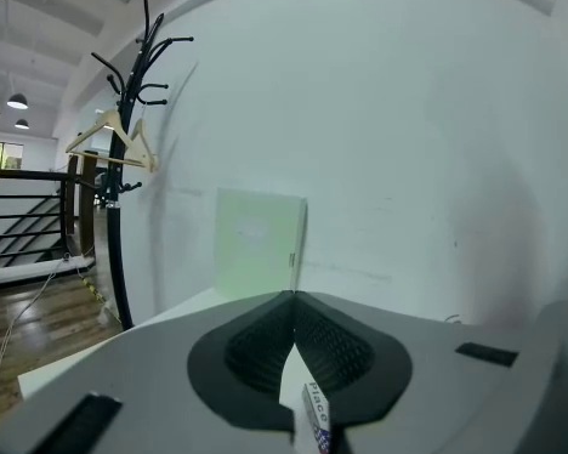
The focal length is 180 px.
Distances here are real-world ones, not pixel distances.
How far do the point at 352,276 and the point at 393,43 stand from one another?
27.79 inches

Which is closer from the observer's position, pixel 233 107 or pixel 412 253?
pixel 412 253

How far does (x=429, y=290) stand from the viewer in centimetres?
41.0

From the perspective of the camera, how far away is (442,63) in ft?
0.960

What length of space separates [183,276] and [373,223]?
2.387ft

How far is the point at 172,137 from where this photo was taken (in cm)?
66.2

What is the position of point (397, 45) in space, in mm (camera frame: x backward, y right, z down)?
(-327, 338, -527)

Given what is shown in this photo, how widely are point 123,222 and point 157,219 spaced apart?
0.381 metres

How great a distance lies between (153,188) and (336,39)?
0.944m

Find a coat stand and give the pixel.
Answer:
[118, 165]

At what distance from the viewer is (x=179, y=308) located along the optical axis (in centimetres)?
43.5

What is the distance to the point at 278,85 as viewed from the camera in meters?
0.476

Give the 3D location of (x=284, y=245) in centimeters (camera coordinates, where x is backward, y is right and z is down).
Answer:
(-45.6, 0.1, 4.7)

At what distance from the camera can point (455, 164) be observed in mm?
343

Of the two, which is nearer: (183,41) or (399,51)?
(399,51)

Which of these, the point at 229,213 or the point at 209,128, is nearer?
the point at 229,213

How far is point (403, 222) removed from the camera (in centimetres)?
41.5

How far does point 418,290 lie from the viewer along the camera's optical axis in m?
0.421
